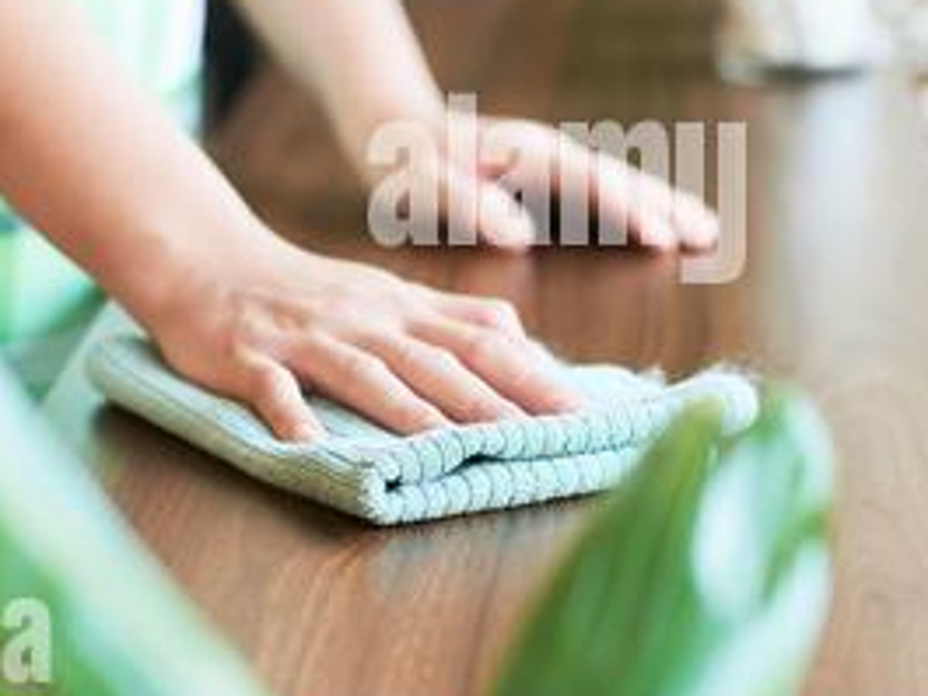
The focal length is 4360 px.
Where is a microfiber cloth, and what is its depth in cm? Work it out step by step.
Pixel: (425, 456)
Edges: (96, 386), (747, 421)
Size in the image = √((747 - 96)² + (421 - 386)²) = 652 px
True size ≈ 25.0 cm
Distance = focal length × true size / size in the image = 4360 × 25.0 / 652 = 167.2 cm
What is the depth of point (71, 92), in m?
1.731
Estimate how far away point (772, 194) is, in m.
2.233
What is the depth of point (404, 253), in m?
2.091
